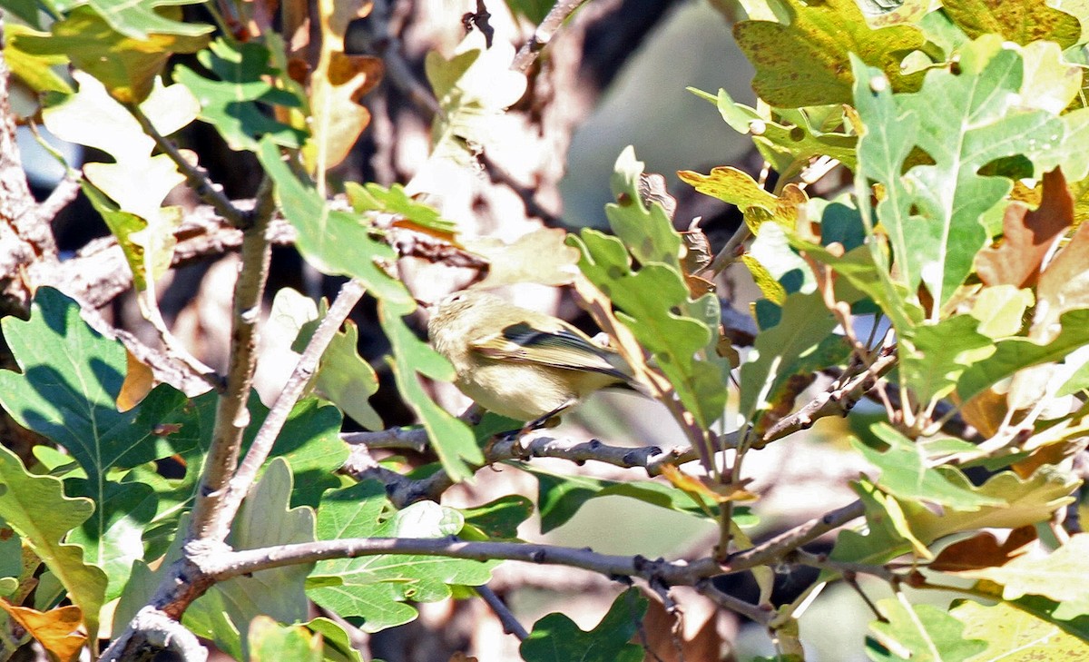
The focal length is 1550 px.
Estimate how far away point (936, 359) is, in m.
0.670
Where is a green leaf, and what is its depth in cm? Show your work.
Pixel: (655, 294)
Edge pixels: (616, 162), (714, 420)
Size in pixels = sqrt((714 - 616)^2 + (420 - 162)^2) = 276 px
Real size: about 12.2 cm
Distance = focal length * real size / size in pixels = 1550 * 12.2 / 276 = 68.5 cm
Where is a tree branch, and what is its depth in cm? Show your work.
Pixel: (289, 398)
Edge pixels: (222, 518), (355, 280)
Size in pixels = sqrt((355 - 222)^2 + (518 - 280)^2) = 273 px
Real size: about 13.8 cm
Distance = focal length * real size / size in pixels = 1550 * 13.8 / 273 = 78.4 cm
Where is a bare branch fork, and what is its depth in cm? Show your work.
Pixel: (524, 550)
Edge pixels: (197, 561), (861, 512)
Size in pixels = sqrt((861 - 197)^2 + (561 - 512)^2) = 666 px
Real size: about 30.2 cm
Distance = focal length * real size / size in pixels = 1550 * 30.2 / 666 = 70.3 cm
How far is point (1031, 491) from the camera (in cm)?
67.5
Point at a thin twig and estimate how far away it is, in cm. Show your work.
Pixel: (236, 379)
Edge pixels: (207, 539), (269, 180)
Size in pixels = sqrt((269 - 207)^2 + (539 - 180)^2) = 364 px
Real size: about 17.0 cm
Distance = focal length * real size / size in pixels = 1550 * 17.0 / 364 = 72.4 cm
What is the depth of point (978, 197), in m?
0.724
